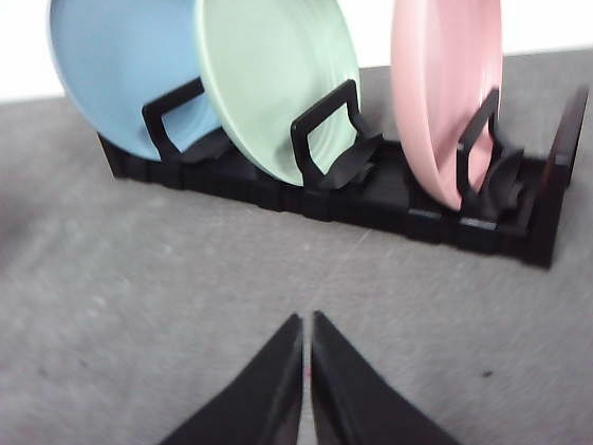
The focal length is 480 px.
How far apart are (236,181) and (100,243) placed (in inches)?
4.75

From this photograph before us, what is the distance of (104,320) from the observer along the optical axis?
315mm

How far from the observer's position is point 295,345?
10.6 centimetres

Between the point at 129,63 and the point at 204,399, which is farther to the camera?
the point at 129,63

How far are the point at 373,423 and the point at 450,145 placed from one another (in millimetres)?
330

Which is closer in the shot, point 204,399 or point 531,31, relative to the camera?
point 204,399

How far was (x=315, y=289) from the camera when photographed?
0.315 m

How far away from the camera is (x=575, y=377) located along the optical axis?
236mm

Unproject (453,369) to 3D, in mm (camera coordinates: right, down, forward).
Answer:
(82, 76, 249)

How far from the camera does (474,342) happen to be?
262 mm

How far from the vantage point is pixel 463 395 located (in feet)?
0.775

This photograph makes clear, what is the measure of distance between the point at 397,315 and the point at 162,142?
276 mm

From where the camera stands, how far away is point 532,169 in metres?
0.381

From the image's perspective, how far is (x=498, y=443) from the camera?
0.704 ft

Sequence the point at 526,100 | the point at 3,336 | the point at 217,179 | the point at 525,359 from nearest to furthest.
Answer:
1. the point at 525,359
2. the point at 3,336
3. the point at 217,179
4. the point at 526,100

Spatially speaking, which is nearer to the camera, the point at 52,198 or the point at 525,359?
the point at 525,359

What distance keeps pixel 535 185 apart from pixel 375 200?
0.420 ft

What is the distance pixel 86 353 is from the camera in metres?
0.291

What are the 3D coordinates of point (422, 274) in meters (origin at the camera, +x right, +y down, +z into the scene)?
(0.083, 0.034, 0.313)

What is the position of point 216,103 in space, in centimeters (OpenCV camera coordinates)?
(-5.3, -7.9, 31.5)

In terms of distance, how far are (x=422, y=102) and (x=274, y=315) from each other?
15.3 centimetres

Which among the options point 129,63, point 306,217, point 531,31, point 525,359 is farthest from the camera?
point 531,31

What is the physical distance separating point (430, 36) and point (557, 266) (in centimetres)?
17.5
